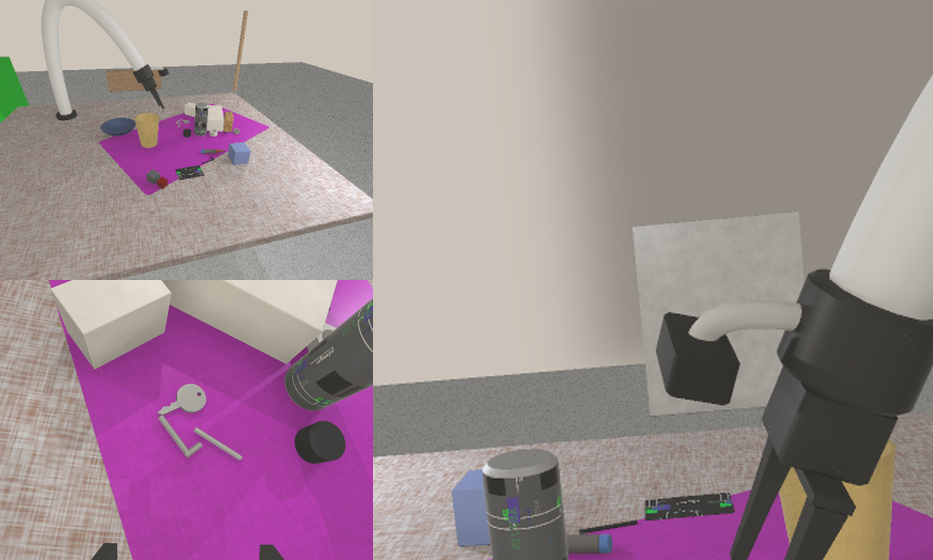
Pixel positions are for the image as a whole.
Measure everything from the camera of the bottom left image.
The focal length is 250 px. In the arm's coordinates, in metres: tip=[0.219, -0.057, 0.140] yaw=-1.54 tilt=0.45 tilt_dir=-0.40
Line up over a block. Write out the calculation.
Block: at (112, 315)
Spot straight below the gripper: (167, 530)
Error right in the picture ~ -0.050 m
Error up in the picture ~ 0.150 m
Picture right, in the arm's axes = (cos(yaw), sin(yaw)) = (cos(-1.54), sin(-1.54)) = (0.031, -1.000)
Picture up, in the arm's axes = (-sin(yaw), cos(yaw)) = (1.000, 0.031)
Move = error right * picture right + error up * picture up = -0.050 * (0.031, -1.000) + 0.150 * (1.000, 0.031) = (0.148, 0.055) m
Target = tip + move = (0.219, -0.057) + (0.148, 0.055) = (0.367, -0.002) m
Length of the move = sqrt(0.148**2 + 0.055**2) = 0.158 m
Lined up before the move (within 0.02 m)? 0.158 >= 0.02, so no
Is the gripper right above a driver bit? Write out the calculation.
Driver bit: at (217, 443)
Spot straight below the gripper: (167, 530)
Error right in the picture ~ 0.042 m
Error up in the picture ~ 0.069 m
Picture right, in the arm's axes = (cos(yaw), sin(yaw)) = (cos(-1.54), sin(-1.54)) = (0.031, -1.000)
Picture up, in the arm's axes = (-sin(yaw), cos(yaw)) = (1.000, 0.031)
Move = error right * picture right + error up * picture up = 0.042 * (0.031, -1.000) + 0.069 * (1.000, 0.031) = (0.070, -0.040) m
Target = tip + move = (0.219, -0.057) + (0.070, -0.040) = (0.289, -0.097) m
Length of the move = sqrt(0.070**2 + (-0.040)**2) = 0.081 m
Lined up (within 0.02 m)? 0.081 >= 0.02, so no
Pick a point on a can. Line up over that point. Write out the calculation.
Can: at (335, 364)
Spot straight below the gripper: (167, 530)
Error right in the picture ~ 0.116 m
Error up in the picture ~ 0.120 m
Picture right, in the arm's axes = (cos(yaw), sin(yaw)) = (cos(-1.54), sin(-1.54)) = (0.031, -1.000)
Picture up, in the arm's axes = (-sin(yaw), cos(yaw)) = (1.000, 0.031)
Move = error right * picture right + error up * picture up = 0.116 * (0.031, -1.000) + 0.120 * (1.000, 0.031) = (0.124, -0.112) m
Target = tip + move = (0.219, -0.057) + (0.124, -0.112) = (0.343, -0.169) m
Length of the move = sqrt(0.124**2 + (-0.112)**2) = 0.167 m
Lined up before the move (within 0.02 m)? 0.167 >= 0.02, so no
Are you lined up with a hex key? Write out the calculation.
Hex key: at (178, 439)
Spot straight below the gripper: (167, 530)
Error right in the picture ~ 0.007 m
Error up in the picture ~ 0.071 m
Picture right, in the arm's axes = (cos(yaw), sin(yaw)) = (cos(-1.54), sin(-1.54)) = (0.031, -1.000)
Picture up, in the arm's axes = (-sin(yaw), cos(yaw)) = (1.000, 0.031)
Move = error right * picture right + error up * picture up = 0.007 * (0.031, -1.000) + 0.071 * (1.000, 0.031) = (0.071, -0.005) m
Target = tip + move = (0.219, -0.057) + (0.071, -0.005) = (0.290, -0.062) m
Length of the move = sqrt(0.071**2 + (-0.005)**2) = 0.071 m
Lined up (within 0.02 m)? 0.071 >= 0.02, so no
